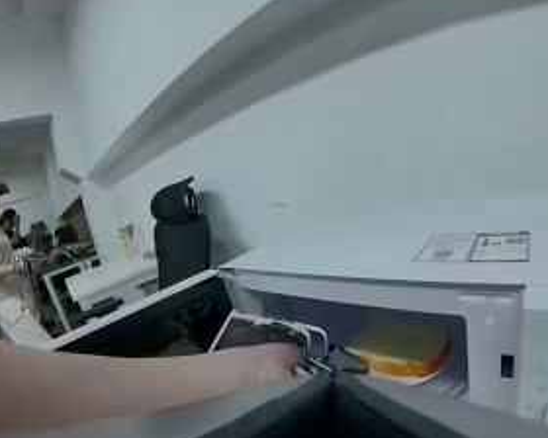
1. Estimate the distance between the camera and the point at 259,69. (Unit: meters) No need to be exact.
0.94
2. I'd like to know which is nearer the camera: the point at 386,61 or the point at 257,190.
point at 386,61
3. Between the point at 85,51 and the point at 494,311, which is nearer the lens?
point at 494,311
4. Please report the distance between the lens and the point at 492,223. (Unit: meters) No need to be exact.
0.25
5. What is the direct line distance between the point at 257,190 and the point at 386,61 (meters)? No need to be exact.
0.63
